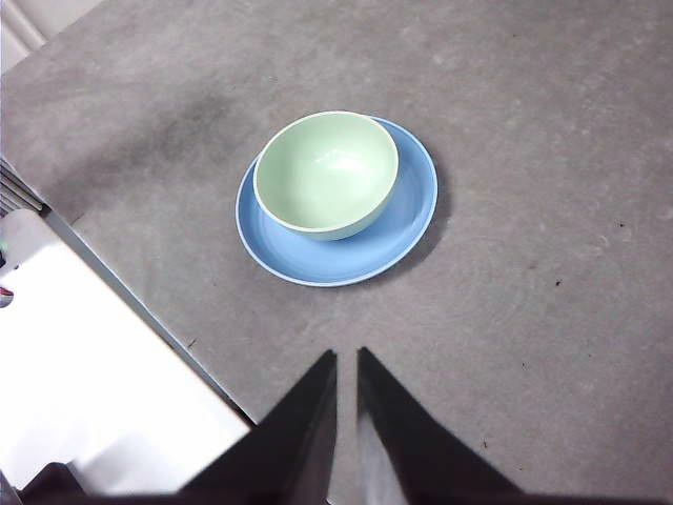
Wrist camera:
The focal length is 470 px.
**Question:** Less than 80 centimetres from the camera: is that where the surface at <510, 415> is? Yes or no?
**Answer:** Yes.

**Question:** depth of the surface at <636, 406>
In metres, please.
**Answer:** Close to 0.354 metres.

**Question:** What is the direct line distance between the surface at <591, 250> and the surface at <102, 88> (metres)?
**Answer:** roughly 0.614 metres

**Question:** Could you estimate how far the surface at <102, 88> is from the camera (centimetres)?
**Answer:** It's about 62.8 centimetres away.

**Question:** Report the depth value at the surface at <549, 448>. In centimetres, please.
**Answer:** I'd estimate 35.1 centimetres.

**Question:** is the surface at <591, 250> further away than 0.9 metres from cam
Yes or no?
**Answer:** No.

